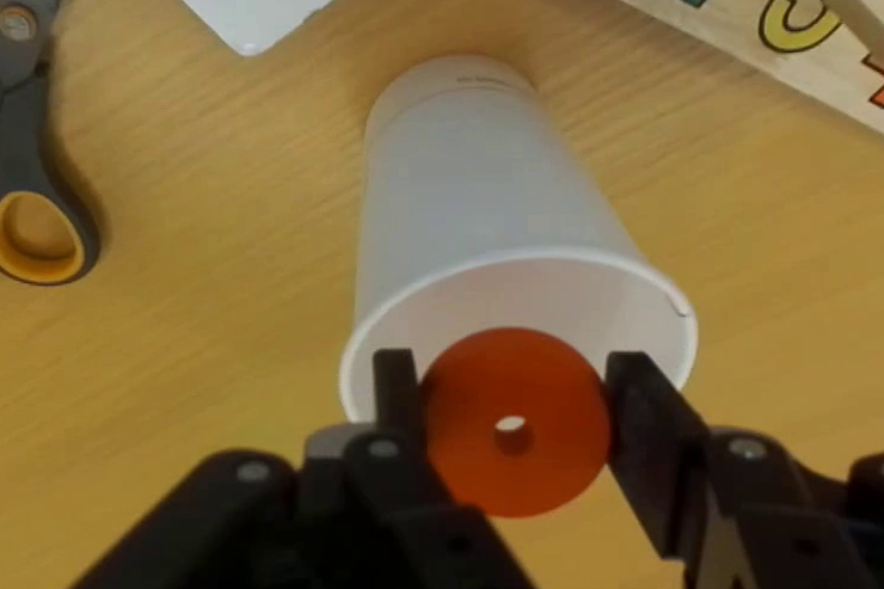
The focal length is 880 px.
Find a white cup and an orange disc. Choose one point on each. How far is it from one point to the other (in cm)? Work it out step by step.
White cup: pixel (472, 173), depth ~ 21.1 cm
Orange disc: pixel (517, 484), depth ~ 16.9 cm
Difference in the image plane ~ 6.5 cm
Depth difference = 21.1 - 16.9 = 4.2 cm
Straight-line distance = sqrt(difference in the image plane**2 + depth difference**2) = sqrt(6.5**2 + 4.2**2) = 7.7 cm
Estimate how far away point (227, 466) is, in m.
0.118
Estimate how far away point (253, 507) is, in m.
0.111
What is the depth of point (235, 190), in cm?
31.0
